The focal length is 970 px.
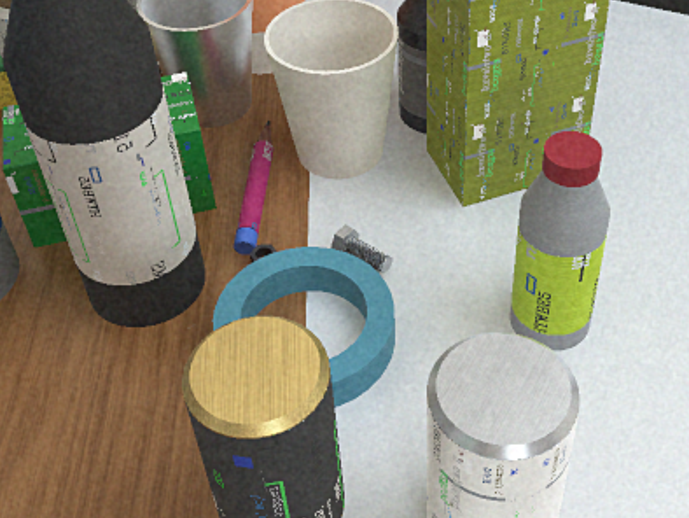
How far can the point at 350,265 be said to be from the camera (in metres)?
0.607

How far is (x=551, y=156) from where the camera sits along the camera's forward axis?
49.6cm

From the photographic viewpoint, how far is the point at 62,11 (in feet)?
1.521

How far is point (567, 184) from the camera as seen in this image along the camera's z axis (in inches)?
19.59

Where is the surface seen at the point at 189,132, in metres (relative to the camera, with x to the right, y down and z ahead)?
(-0.100, -0.082, 0.629)

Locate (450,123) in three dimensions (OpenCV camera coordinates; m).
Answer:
(0.071, -0.091, 0.645)

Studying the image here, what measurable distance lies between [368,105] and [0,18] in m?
0.245

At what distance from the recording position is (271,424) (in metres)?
0.417

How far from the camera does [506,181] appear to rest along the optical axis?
0.667 meters

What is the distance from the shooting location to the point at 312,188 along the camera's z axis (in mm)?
694

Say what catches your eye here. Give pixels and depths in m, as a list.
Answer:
- cup [205,48]: 0.681 m
- bottle [91,95]: 0.484 m

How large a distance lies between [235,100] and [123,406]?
263mm

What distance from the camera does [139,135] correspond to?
516 mm

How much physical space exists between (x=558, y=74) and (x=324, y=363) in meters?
0.281
